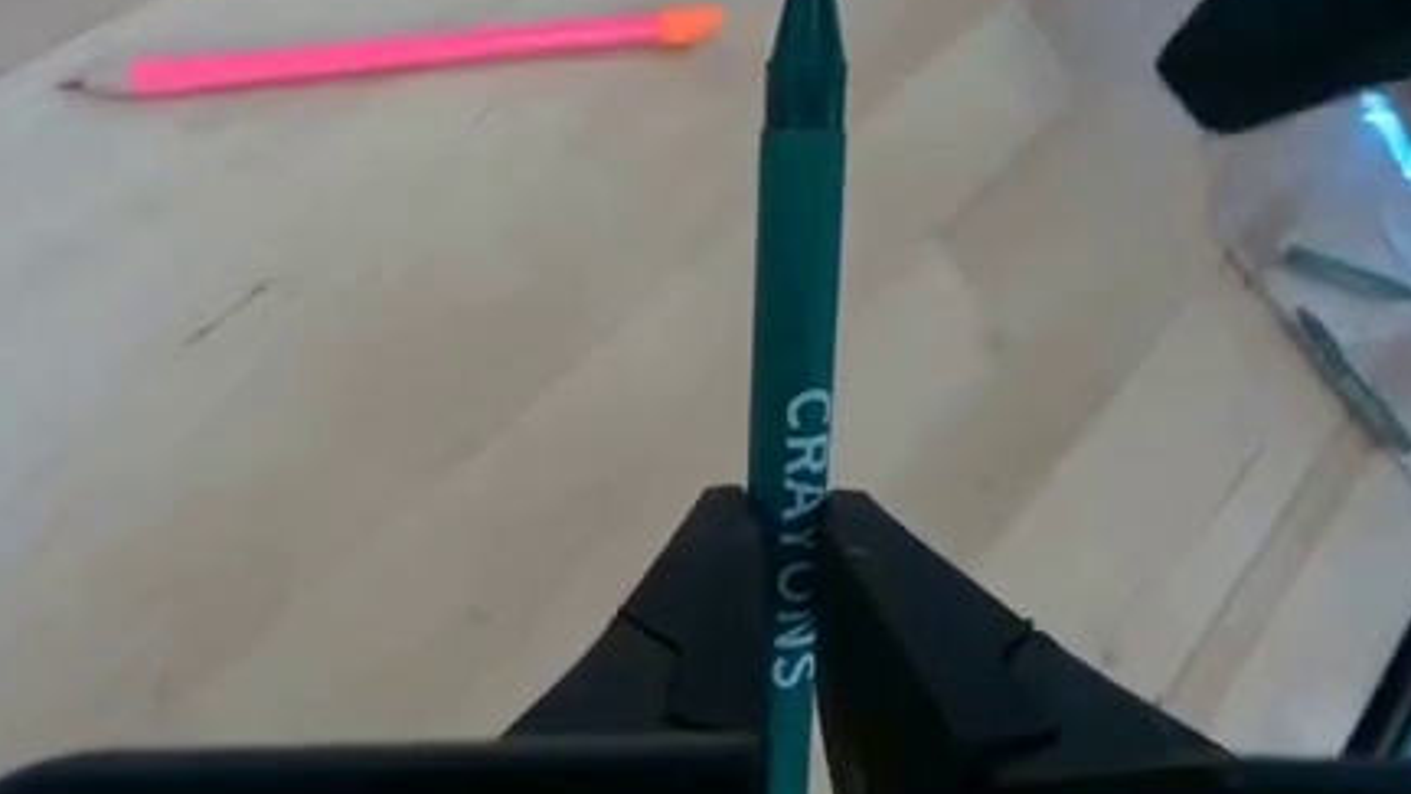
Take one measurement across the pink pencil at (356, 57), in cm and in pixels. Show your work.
Physical size: about 18.7 cm
Edges: (63, 85), (720, 24)
Size in pixels = sqrt((720 - 63)^2 + (85 - 24)^2) = 660 px
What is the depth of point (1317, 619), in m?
0.441
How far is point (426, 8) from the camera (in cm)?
30.2
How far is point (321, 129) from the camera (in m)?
0.284
